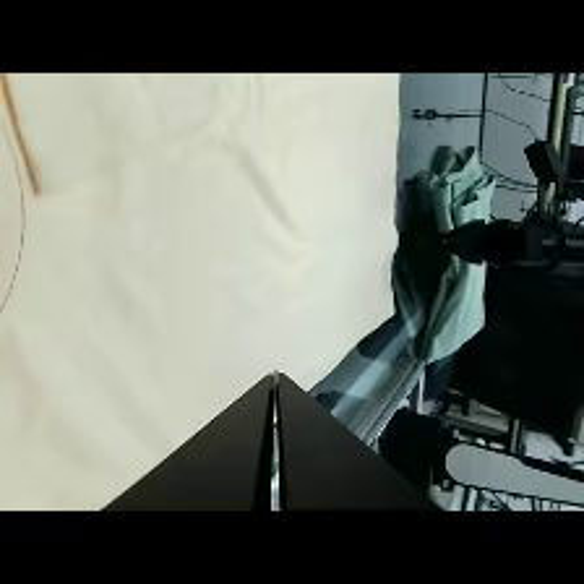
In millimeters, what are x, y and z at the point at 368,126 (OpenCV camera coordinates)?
(101, -183, 652)

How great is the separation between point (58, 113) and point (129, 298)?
11.4cm

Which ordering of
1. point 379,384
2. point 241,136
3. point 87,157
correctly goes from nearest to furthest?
point 87,157 → point 241,136 → point 379,384

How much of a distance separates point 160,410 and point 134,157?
0.550 feet

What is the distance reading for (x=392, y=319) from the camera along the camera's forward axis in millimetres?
914

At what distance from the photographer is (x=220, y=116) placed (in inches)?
16.38

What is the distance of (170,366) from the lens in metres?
0.418

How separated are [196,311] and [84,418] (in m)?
0.113

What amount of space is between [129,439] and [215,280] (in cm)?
12.5

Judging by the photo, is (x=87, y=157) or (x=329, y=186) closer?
(x=87, y=157)

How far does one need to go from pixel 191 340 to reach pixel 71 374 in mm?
110

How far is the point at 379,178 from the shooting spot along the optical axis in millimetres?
706

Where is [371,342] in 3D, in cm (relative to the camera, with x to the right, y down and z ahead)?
(13.3, 5.5, 83.9)

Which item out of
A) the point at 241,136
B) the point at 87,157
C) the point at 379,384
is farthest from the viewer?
the point at 379,384

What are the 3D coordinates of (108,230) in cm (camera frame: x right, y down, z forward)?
(-9.0, -3.9, 34.3)

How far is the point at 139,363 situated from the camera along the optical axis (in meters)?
0.389

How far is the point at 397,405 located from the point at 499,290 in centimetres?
104.8

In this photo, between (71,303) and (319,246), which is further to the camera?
(319,246)

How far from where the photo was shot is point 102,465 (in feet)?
1.235

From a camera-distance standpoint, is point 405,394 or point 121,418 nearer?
point 121,418

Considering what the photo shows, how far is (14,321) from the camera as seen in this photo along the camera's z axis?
0.299m

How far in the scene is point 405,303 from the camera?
3.150 ft

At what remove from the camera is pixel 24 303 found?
0.991 ft
